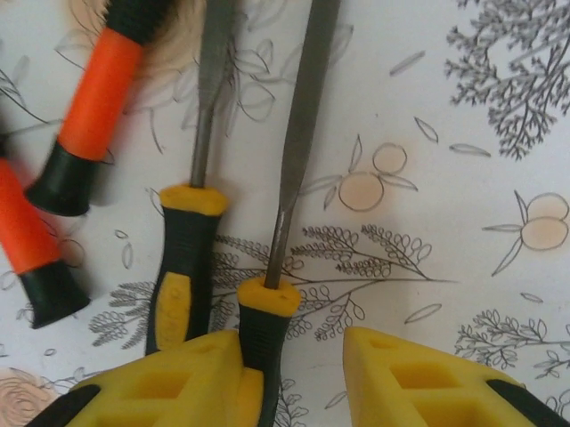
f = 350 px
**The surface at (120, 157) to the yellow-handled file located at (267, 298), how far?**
approx. 2.3 inches

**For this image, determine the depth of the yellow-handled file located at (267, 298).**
approx. 3.6 inches

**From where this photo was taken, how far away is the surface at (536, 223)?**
approx. 3.5 inches

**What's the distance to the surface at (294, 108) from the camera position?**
approx. 3.5 inches

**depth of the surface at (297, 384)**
approx. 4.2 inches

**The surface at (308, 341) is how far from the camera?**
approx. 4.0 inches

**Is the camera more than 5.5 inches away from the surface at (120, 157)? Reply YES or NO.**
NO

